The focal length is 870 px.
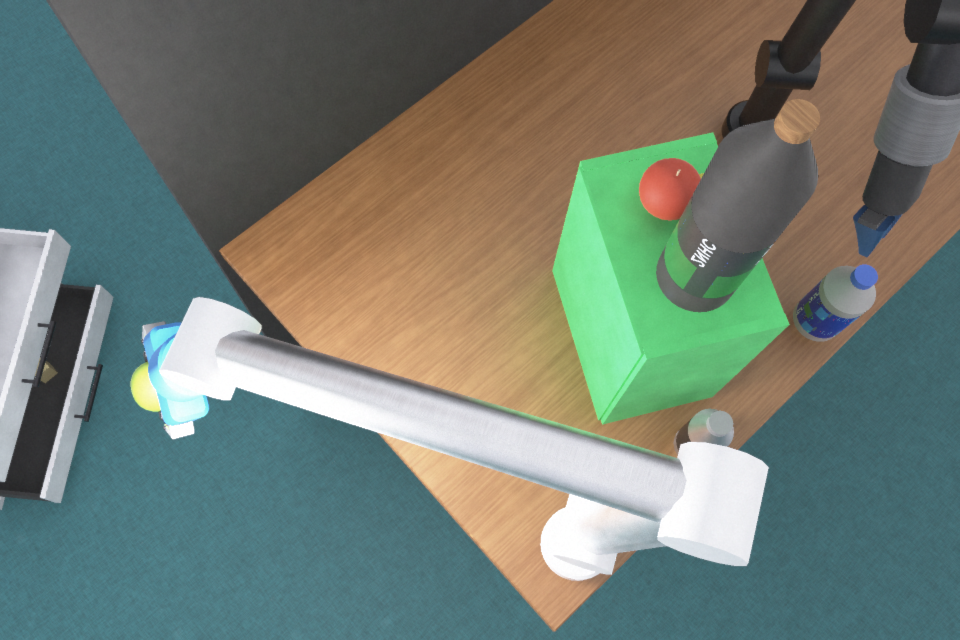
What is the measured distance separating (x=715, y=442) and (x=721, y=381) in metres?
0.087

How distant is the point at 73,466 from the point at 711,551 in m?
1.842

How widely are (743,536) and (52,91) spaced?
2410 millimetres

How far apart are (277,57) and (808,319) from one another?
0.790 meters

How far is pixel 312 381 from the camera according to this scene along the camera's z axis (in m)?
0.777

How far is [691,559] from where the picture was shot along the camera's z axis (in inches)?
80.71

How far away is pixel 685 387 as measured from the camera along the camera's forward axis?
3.649 feet

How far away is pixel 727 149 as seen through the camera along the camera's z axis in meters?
0.728

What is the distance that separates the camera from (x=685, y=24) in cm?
144.0

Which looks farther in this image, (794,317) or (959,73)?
(794,317)

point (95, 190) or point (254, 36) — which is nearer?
point (254, 36)

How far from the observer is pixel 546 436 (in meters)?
0.713

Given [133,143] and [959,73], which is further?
[133,143]

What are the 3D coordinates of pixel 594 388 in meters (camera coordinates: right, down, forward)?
(0.156, 0.093, 1.186)

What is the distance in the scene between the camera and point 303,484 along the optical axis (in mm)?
2089

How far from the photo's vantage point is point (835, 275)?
3.785 ft

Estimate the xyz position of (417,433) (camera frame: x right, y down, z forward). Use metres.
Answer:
(-0.054, 0.097, 0.747)
